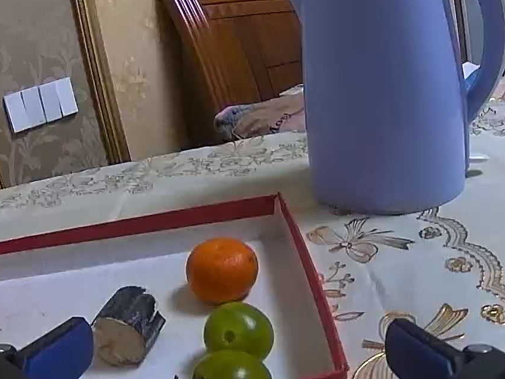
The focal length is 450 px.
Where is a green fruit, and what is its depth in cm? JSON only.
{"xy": [236, 326], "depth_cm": 20.7}
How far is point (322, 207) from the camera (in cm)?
38.7
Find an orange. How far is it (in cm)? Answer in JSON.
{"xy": [222, 267], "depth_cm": 26.2}
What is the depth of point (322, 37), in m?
0.343
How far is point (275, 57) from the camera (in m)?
1.388
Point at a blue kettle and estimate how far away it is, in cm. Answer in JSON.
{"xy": [392, 105], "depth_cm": 32.9}
